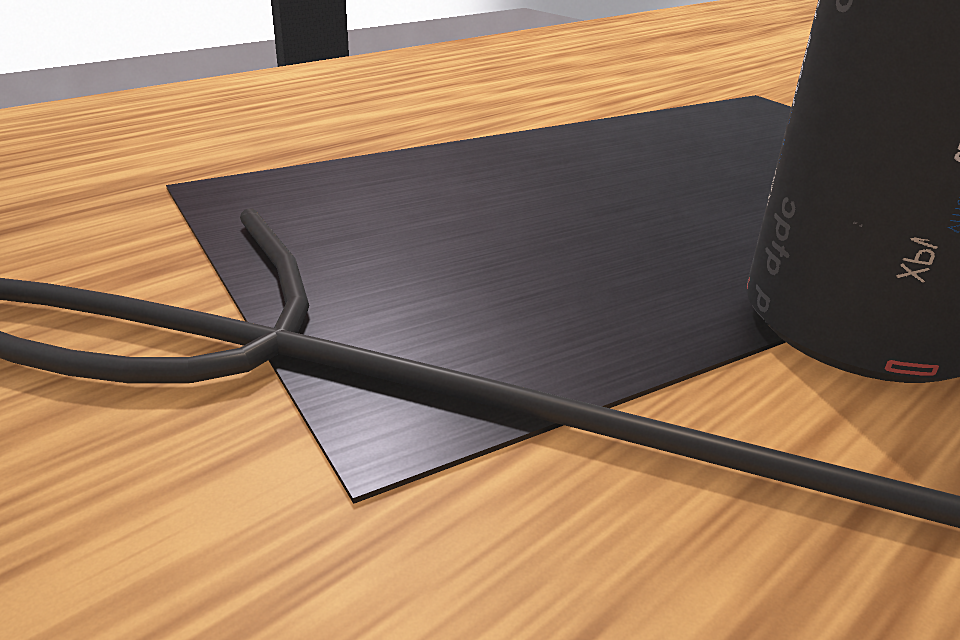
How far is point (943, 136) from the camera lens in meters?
0.17

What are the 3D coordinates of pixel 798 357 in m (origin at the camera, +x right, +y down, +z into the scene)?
(0.094, 0.011, 0.222)

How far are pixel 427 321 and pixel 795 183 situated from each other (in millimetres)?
112

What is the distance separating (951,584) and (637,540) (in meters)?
0.06

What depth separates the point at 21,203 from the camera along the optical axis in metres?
0.30

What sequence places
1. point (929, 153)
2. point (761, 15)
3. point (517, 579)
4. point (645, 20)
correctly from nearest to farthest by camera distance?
1. point (517, 579)
2. point (929, 153)
3. point (645, 20)
4. point (761, 15)

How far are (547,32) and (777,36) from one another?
20.2cm

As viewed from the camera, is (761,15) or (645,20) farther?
(761,15)

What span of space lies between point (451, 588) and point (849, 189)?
5.40 inches

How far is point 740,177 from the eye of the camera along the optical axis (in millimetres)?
345

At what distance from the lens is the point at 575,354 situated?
8.52 inches

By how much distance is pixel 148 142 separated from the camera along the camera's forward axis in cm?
36.3

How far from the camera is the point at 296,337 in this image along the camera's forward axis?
0.21m

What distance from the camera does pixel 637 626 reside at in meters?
0.14

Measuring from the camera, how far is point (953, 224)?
0.18 m

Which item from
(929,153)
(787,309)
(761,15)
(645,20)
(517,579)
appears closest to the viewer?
(517,579)

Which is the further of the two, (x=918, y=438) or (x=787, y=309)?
(x=787, y=309)

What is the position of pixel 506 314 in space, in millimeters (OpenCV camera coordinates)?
(8, -2, 234)

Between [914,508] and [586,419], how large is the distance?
0.07 metres

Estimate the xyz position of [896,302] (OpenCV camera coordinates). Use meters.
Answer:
(0.107, -0.004, 0.193)

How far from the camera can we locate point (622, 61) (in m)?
0.55

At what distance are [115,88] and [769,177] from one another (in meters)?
4.11
